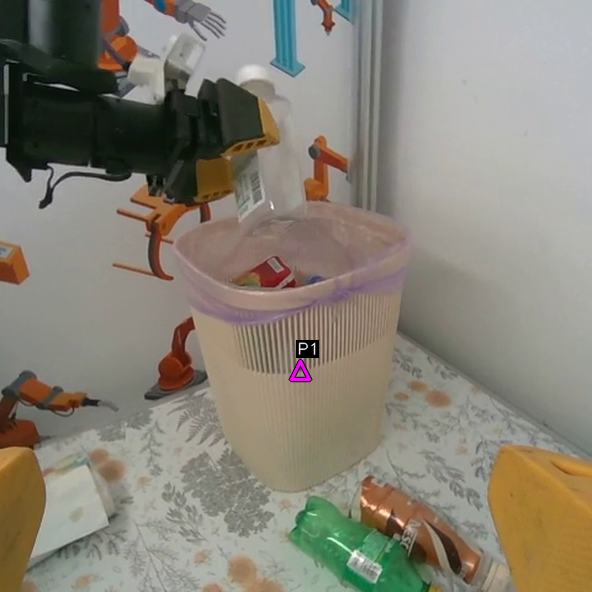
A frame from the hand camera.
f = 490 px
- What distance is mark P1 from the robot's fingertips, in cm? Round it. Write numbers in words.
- Forty-two centimetres
